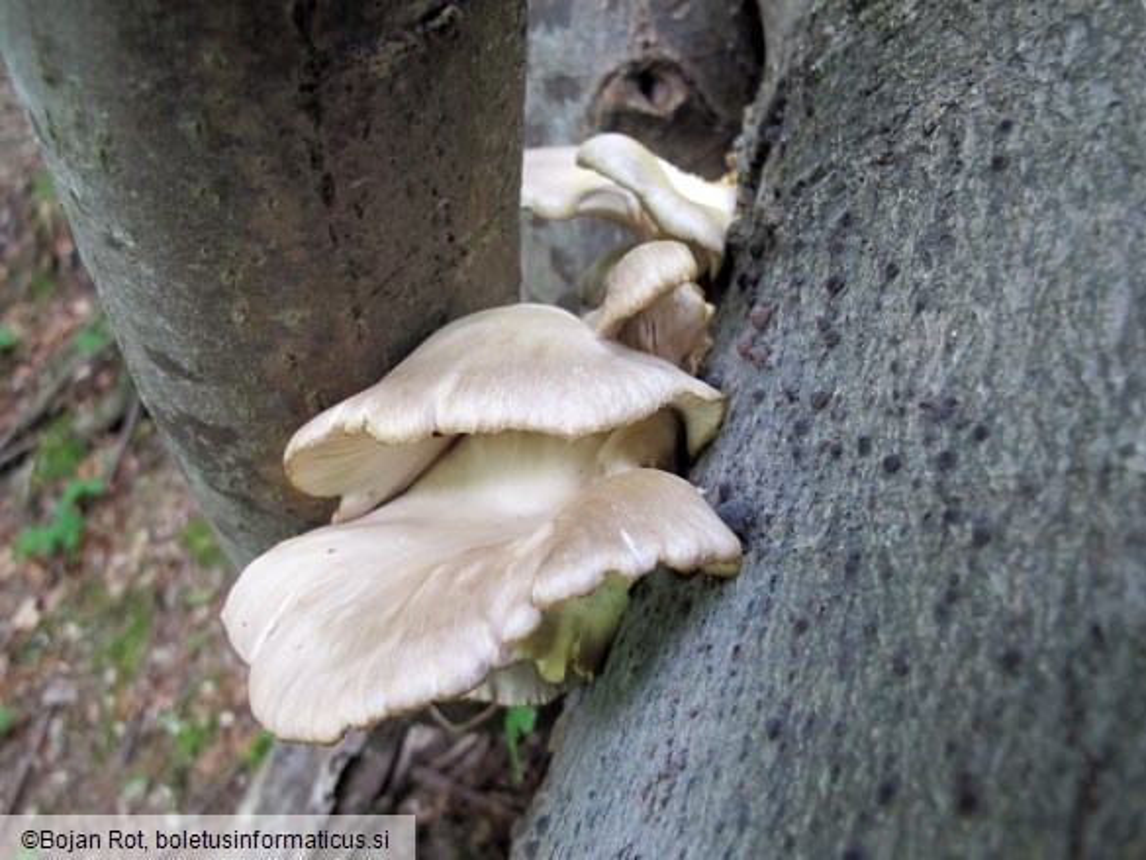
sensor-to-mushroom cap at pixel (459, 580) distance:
29.0 cm
